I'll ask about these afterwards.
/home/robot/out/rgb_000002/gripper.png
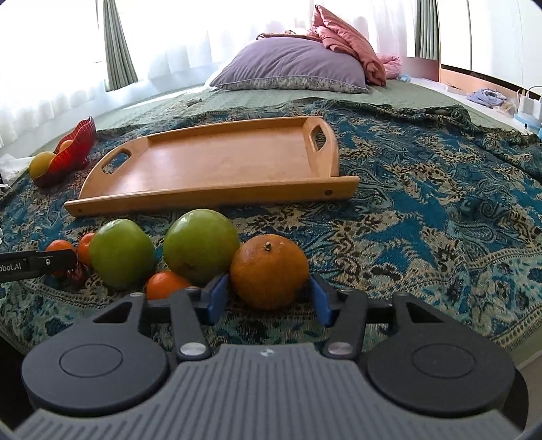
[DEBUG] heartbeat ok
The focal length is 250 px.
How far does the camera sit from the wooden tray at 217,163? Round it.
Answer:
Relative to the camera, the wooden tray at 217,163 sits at a depth of 14 in.
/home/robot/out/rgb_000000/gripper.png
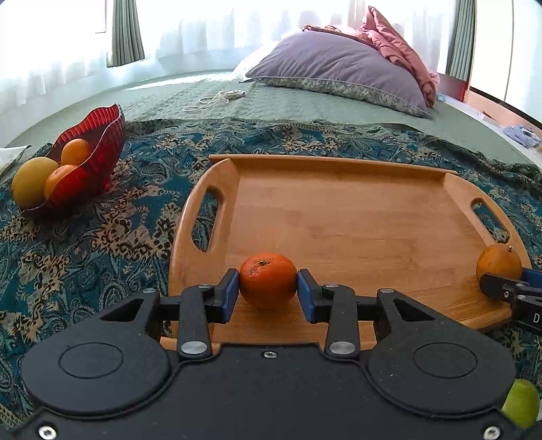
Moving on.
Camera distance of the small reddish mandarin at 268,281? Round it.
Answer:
As far as I can tell, the small reddish mandarin at 268,281 is 6 in from the camera.
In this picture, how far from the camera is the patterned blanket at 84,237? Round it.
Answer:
The range from the camera to the patterned blanket at 84,237 is 9 in.
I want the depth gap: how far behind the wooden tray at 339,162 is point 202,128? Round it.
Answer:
Point 202,128 sits deeper in the scene than the wooden tray at 339,162, by 6 in.
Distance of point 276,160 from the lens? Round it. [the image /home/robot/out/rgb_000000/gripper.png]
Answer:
The picture puts point 276,160 at a depth of 13 in.
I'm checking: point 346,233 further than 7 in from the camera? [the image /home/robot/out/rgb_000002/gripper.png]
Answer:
yes
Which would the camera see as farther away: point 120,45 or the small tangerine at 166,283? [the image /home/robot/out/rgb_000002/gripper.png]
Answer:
Given point 120,45 and the small tangerine at 166,283, the farther one from the lens is point 120,45.
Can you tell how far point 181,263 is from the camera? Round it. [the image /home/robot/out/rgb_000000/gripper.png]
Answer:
Point 181,263 is at a depth of 7 in.
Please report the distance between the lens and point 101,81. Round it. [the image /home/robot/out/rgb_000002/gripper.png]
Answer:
The camera's distance to point 101,81 comes out to 52 in.
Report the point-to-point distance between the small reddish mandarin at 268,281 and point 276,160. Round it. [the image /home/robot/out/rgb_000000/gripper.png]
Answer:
From the small reddish mandarin at 268,281 to point 276,160 it is 8 in.
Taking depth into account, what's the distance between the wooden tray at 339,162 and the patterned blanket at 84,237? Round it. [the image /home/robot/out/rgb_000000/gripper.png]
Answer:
distance from the wooden tray at 339,162 to the patterned blanket at 84,237 is roughly 13 in
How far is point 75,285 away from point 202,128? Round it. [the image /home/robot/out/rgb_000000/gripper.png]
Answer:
A string stretched from point 75,285 to point 202,128 would measure 15 in.
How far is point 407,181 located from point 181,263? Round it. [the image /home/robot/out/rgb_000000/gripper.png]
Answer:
Going straight from point 407,181 to point 181,263 covers 12 in.
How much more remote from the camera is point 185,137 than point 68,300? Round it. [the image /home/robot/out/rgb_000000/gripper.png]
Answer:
Seen from the camera, point 185,137 lies further off than point 68,300 by about 11 in.
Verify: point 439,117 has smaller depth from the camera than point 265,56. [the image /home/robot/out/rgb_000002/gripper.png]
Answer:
yes
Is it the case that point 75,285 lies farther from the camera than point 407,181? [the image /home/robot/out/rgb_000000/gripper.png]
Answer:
no
